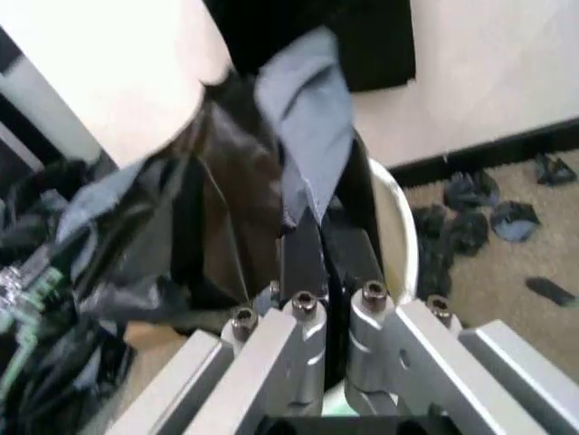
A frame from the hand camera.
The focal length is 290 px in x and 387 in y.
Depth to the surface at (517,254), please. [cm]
about 47.0 cm
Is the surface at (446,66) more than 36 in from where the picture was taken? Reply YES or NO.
NO
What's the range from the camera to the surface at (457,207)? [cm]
about 55.2 cm
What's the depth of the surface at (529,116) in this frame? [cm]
about 50.0 cm
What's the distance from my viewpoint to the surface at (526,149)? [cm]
about 52.5 cm
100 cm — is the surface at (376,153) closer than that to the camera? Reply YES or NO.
YES
